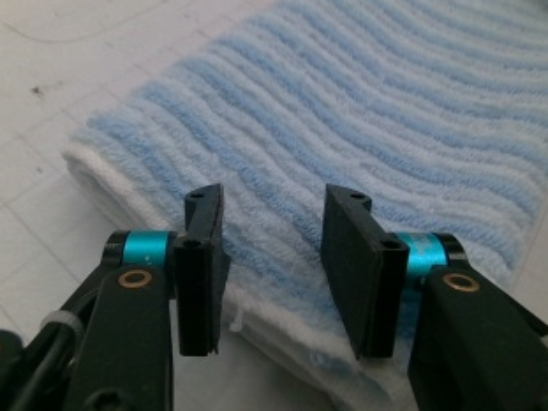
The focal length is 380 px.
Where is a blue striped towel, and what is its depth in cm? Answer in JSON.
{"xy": [402, 94], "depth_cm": 15.8}
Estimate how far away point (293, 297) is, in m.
0.098
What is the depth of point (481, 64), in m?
0.169
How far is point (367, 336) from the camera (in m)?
0.076
